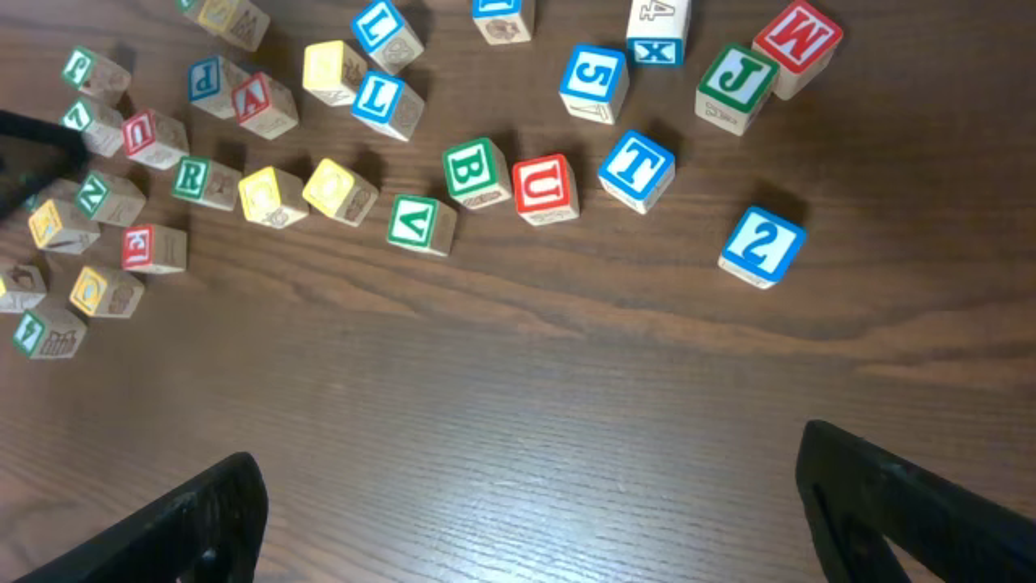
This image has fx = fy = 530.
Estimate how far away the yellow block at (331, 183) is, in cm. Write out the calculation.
True span ≈ 2.9 cm
Endpoints: (317, 206), (341, 168)
Span in the image = √((341 − 317)² + (206 − 168)²) = 45 px
Distance = focal length × true span ÷ span in the image = 530 × 2.9 ÷ 45 = 34.2 cm
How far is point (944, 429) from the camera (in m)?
0.25
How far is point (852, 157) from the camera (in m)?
0.27
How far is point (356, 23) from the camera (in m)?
0.34
